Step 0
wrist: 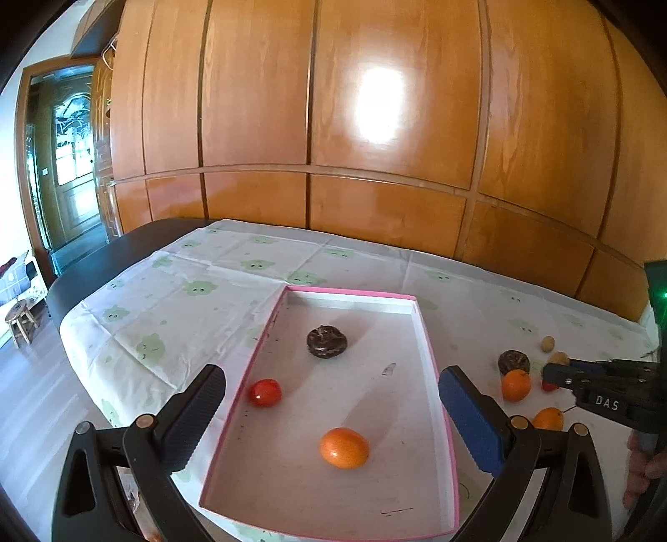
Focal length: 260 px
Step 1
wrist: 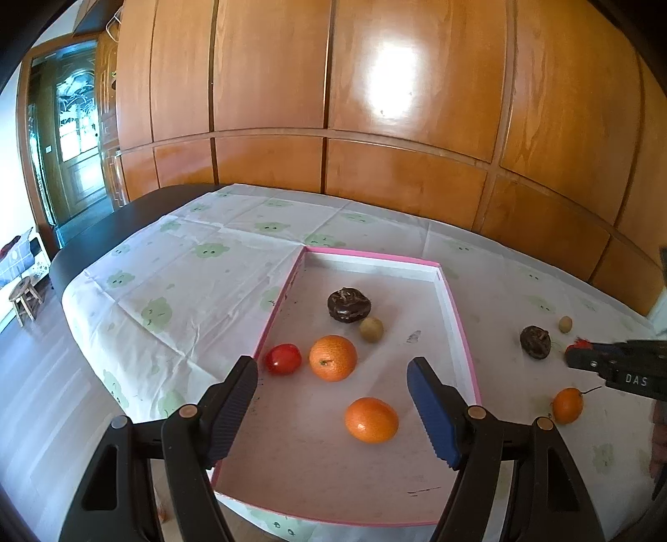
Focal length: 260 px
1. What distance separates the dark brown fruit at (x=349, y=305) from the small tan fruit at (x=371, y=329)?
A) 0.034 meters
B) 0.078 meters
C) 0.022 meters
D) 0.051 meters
A
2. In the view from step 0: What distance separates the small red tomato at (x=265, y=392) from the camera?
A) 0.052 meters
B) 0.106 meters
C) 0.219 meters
C
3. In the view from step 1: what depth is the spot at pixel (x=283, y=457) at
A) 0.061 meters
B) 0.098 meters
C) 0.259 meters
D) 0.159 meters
D
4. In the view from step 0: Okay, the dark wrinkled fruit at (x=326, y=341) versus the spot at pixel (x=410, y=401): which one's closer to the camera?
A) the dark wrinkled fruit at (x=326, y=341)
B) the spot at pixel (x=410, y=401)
B
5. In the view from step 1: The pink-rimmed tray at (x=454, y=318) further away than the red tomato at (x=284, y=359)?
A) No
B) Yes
B
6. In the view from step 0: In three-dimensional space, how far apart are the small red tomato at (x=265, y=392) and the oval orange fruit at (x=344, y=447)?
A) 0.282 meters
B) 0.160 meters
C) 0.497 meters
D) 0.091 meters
D
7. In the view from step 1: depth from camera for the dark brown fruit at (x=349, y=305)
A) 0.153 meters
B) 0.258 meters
B
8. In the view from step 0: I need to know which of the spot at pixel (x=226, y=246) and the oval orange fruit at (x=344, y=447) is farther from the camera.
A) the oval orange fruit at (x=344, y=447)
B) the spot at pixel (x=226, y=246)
B
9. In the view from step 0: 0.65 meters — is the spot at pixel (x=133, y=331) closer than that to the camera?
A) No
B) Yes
B
